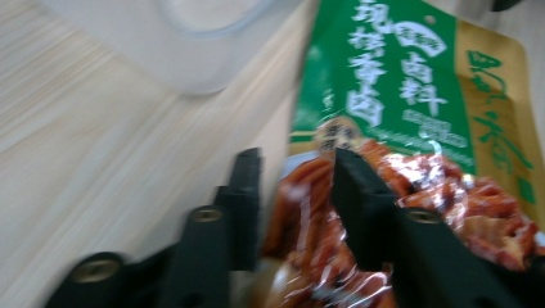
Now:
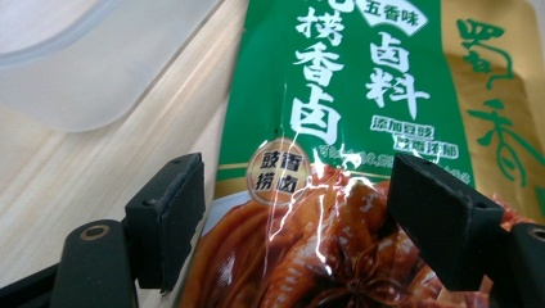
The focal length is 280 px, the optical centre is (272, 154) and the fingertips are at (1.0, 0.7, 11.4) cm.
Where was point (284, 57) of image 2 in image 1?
[342, 60]
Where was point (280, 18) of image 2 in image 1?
[339, 31]
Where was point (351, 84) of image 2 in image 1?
[389, 85]
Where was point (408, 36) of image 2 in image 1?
[430, 57]
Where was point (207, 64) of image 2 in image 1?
[280, 60]
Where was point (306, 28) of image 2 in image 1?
[355, 42]
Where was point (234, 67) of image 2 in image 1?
[302, 64]
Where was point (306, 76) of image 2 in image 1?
[356, 76]
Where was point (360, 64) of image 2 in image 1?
[395, 73]
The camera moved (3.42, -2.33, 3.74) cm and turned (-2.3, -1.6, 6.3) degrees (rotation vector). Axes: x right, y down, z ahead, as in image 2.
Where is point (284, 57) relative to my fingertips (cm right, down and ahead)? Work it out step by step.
In image 1: (342, 60)
Lens distortion: small
With the camera's turn undone = (342, 60) rotated by (2.3, 1.6, -6.3) degrees = (340, 39)
Disparity in x = 340 - 284 = 56 px
Pixels from centre = 340 - 272 = 68 px
Depth = (focal length * move right - pixels from centre * move ahead) / disparity = (280 * 3.42 - 68 * 3.74) / 56 = (957.6 - 254.32) / 56 = 703.28 / 56 = 12.6 cm
Right of the camera = (x - centre x) * depth / focal length = (284 - 272) * 12.6 / 280 = 0.5 cm
Down from the camera = (y - centre y) * depth / focal length = (57 - 154) * 12.6 / 280 = -4.4 cm
From the fingertips = (right, down, depth) - fingertips = (0.5, -4.4, 12.6) - (1.0, 0.7, 11.4) = (-0.5, -5.1, 1.2) cm
Between the fingers? no
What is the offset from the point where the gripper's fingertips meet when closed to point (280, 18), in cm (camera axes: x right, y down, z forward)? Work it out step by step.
In image 1: (339, 31)
Lens distortion: small
With the camera's turn undone = (339, 31) rotated by (2.3, 1.6, -6.3) degrees = (334, 9)
Disparity in x = 334 - 280 = 54 px
Pixels from centre = 334 - 272 = 62 px
Depth = (focal length * move right - pixels from centre * move ahead) / disparity = (280 * 3.42 - 62 * 3.74) / 54 = (957.6 - 231.88) / 54 = 725.72 / 54 = 13.4 cm
Right of the camera = (x - centre x) * depth / focal length = (280 - 272) * 13.4 / 280 = 0.4 cm
Down from the camera = (y - centre y) * depth / focal length = (18 - 154) * 13.4 / 280 = -6.5 cm
From the fingertips = (right, down, depth) - fingertips = (0.4, -6.5, 13.4) - (1.0, 0.7, 11.4) = (-0.6, -7.2, 2.0) cm
Between the fingers? no
